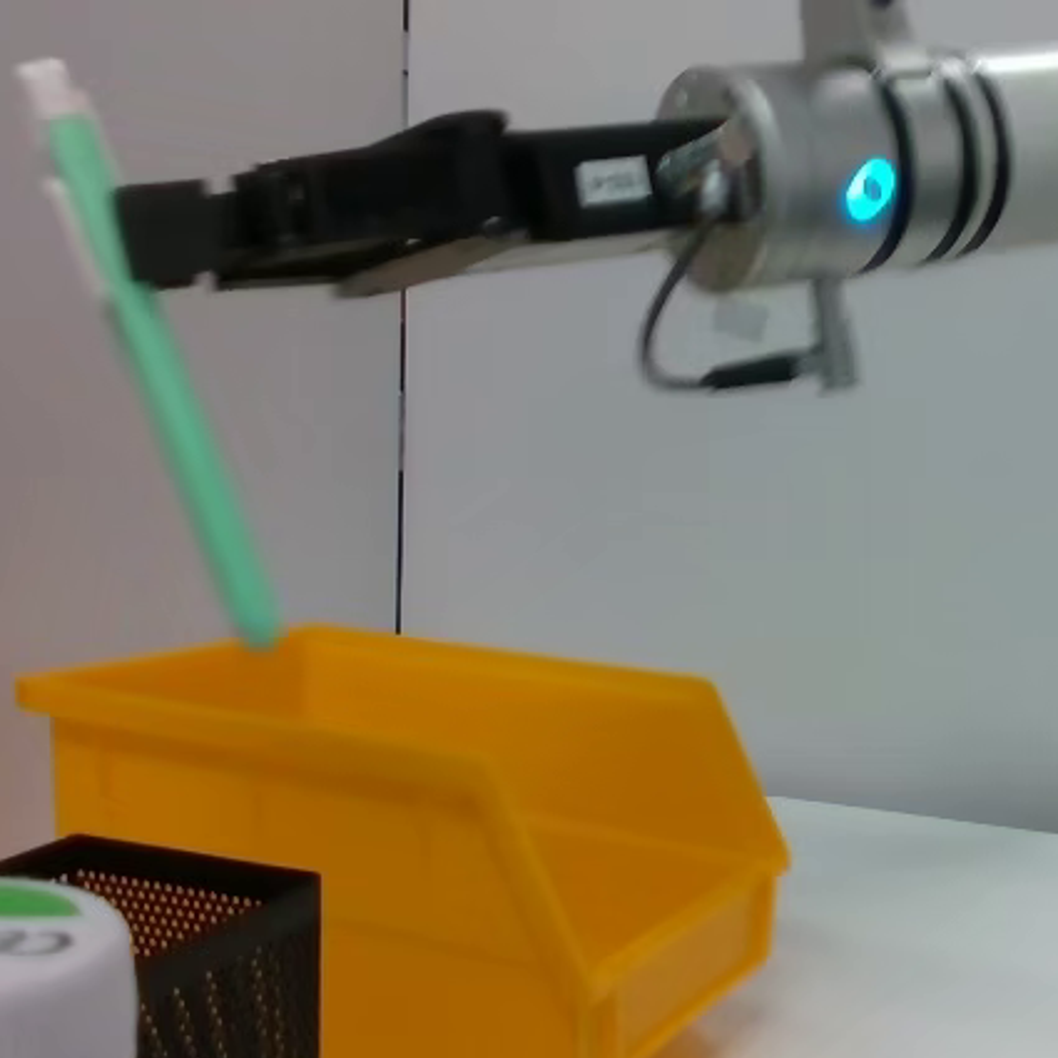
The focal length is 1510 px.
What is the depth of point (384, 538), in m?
0.873
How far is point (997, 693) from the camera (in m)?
0.824
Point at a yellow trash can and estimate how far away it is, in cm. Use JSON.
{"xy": [421, 777], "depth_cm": 43.2}
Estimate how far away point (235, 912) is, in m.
0.360
